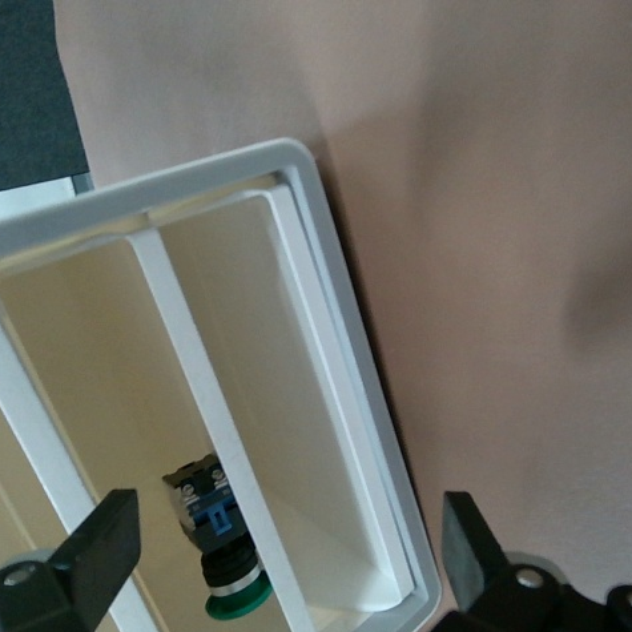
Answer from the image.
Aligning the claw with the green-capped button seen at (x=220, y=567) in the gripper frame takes 4.6 centimetres left and 8.0 centimetres down.
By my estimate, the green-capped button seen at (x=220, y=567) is 28.0 centimetres from the camera.
